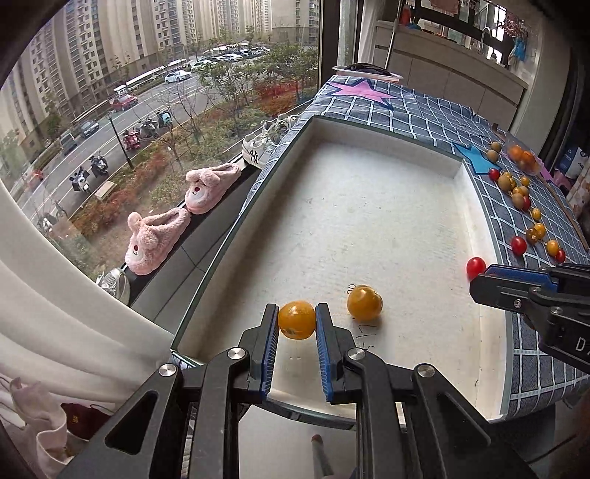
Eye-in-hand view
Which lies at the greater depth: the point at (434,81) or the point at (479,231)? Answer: It would be the point at (434,81).
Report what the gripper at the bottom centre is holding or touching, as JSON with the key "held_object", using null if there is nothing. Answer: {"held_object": "small round orange fruit"}
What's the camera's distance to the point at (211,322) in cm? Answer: Somewhere near 13.5 centimeters.
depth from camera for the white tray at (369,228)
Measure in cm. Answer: It's about 18.6 centimeters away.
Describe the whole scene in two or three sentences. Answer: A shallow white tray with a dark rim sits on a table with a blue and white checked cloth, with small red, orange and brownish round fruits in and beside it. Black grippers reach in from the bottom and the right. On the left, pink fluffy slippers and other shoes rest by a window overlooking a street with parked vehicles and tall buildings.
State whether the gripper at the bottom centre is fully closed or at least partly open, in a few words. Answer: Partly open
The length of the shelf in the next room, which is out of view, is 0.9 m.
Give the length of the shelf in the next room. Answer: 0.9 m
